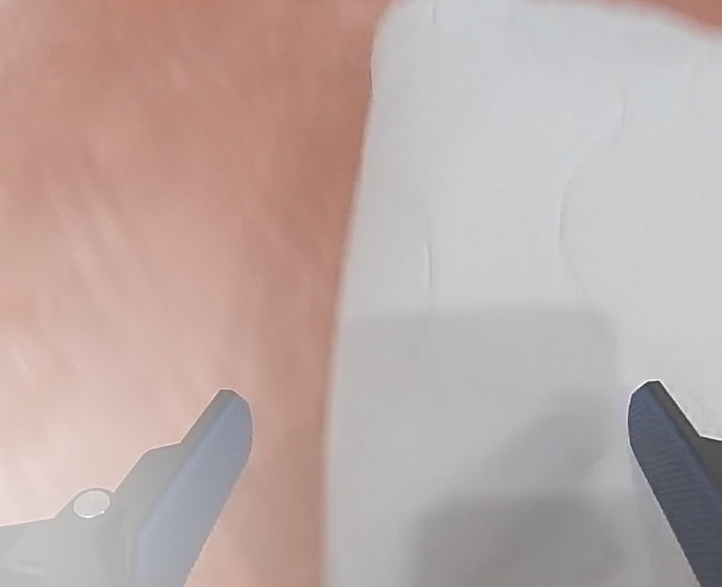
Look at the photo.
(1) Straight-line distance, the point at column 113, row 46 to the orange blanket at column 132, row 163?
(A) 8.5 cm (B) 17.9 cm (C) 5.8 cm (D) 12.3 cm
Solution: (D)
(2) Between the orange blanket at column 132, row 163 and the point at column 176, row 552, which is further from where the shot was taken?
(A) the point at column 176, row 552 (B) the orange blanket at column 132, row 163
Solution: (B)
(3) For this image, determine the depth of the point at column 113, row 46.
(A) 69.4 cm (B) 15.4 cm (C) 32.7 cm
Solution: (C)
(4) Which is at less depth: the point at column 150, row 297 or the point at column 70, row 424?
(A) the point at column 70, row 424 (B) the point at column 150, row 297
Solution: (A)
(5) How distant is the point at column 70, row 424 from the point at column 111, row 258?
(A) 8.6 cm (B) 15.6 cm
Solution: (A)
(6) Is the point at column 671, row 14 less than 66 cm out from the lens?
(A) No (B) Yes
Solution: (B)
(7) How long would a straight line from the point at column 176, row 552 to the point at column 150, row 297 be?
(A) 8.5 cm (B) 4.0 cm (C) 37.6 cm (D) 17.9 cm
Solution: (D)
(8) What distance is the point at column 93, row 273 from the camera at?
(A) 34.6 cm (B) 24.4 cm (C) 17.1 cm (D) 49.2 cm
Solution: (B)
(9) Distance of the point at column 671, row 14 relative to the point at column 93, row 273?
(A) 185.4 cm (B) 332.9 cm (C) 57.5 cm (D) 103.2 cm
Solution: (C)
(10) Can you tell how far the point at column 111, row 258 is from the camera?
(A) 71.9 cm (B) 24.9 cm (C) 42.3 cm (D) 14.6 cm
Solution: (B)
